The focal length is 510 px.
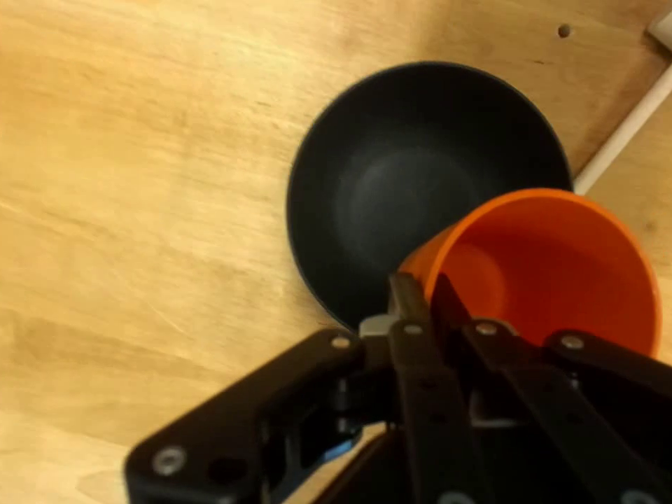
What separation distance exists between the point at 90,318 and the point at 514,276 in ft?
1.012

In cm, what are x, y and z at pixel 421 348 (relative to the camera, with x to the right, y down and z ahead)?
(2.0, 2.2, 11.9)

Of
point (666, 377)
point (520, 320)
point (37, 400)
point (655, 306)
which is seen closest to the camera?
point (666, 377)

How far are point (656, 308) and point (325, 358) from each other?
113 mm

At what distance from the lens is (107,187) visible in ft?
1.230

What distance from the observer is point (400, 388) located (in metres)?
0.097

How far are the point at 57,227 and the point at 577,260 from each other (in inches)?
13.81

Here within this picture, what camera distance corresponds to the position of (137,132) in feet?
1.218

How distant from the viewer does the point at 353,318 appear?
1.060 feet

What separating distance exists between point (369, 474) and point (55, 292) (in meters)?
0.368

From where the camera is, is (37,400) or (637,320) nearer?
(637,320)

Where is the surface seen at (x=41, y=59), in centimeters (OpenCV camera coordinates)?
(-21.1, -13.8, 36.7)

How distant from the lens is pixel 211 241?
0.378 m

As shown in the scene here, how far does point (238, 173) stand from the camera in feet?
1.225

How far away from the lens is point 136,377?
38.8cm

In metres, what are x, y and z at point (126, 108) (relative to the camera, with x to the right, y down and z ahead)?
(-0.152, -0.104, 0.370)

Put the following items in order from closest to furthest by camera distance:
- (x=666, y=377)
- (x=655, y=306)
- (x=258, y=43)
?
(x=666, y=377) → (x=655, y=306) → (x=258, y=43)

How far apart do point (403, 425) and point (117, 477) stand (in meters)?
0.046

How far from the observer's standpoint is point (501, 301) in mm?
241

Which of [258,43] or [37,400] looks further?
[37,400]

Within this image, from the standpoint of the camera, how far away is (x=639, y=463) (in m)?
0.076

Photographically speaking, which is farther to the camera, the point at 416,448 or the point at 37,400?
the point at 37,400

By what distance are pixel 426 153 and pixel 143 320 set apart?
24.2 centimetres
